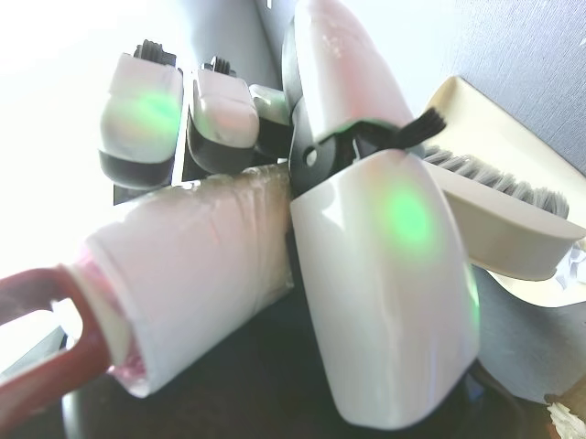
What distance is the point at x=526, y=352 from the camera at? Tell me briefly.
0.350 m, roughly.
the depth at the point at x=271, y=66? Tell me briefly.
Somewhere near 0.390 m.
distance from camera to the point at x=536, y=161? Tell me briefly.
Looks like 0.169 m.
Depth of the point at x=566, y=411 from the viewer? Tell me briefly.
The point at x=566, y=411 sits about 0.275 m away.
What is the depth value of the point at x=564, y=326? Tell me briefly.
Estimated at 0.259 m.
how far away is the point at x=271, y=66 from the point at x=526, y=352
Tell me briefly.
About 0.499 m.
